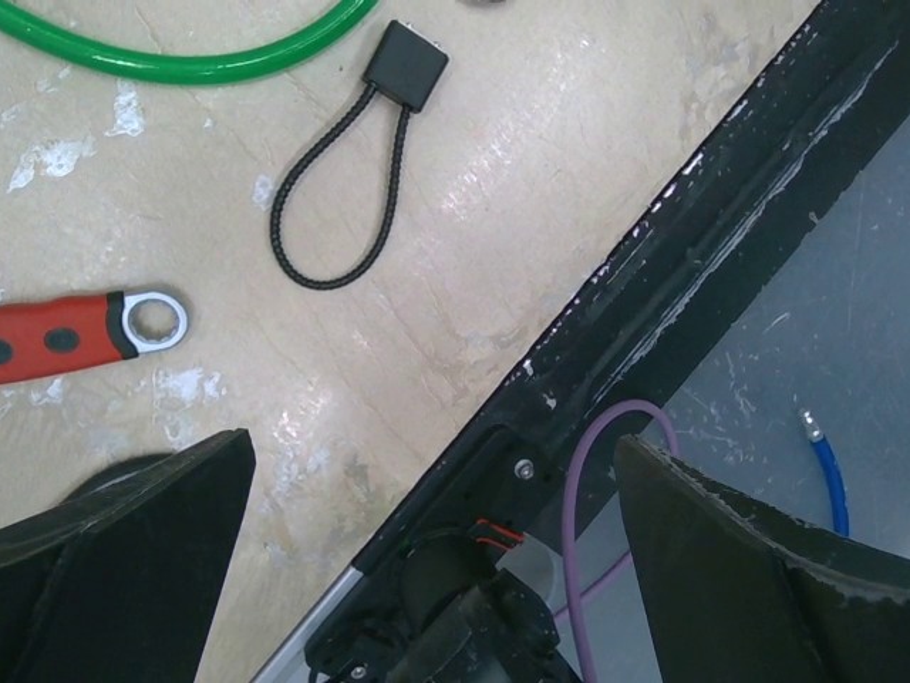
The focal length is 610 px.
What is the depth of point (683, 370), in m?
0.431
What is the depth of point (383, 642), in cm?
40.4
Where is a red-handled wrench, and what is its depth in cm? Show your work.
Location: (17, 342)
Endpoints: (10, 304), (24, 378)
Apparent size = √((24 - 10)² + (378 - 304)²) = 75 px
Physical size ≈ 3.5 cm
Depth = focal length × physical size / apparent size = 610 × 3.5 / 75 = 28.5 cm
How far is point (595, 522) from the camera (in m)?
0.445
